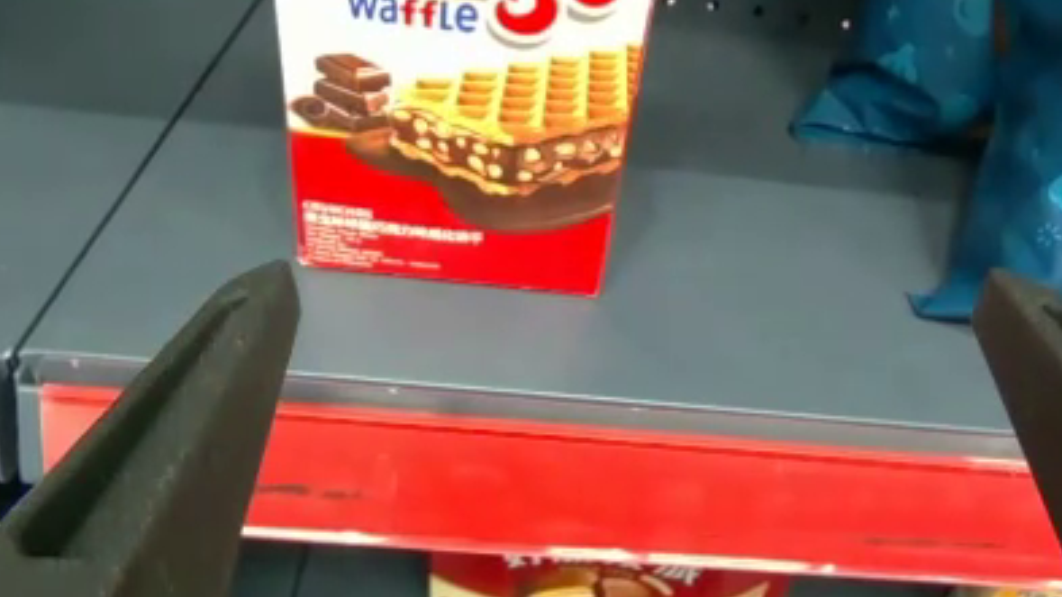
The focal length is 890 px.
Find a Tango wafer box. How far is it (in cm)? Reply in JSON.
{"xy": [471, 55], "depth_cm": 23.2}
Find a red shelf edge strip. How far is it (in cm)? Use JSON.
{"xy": [528, 498], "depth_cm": 25.6}
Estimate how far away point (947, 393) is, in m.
0.27
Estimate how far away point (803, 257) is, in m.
0.32
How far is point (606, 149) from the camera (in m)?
0.25
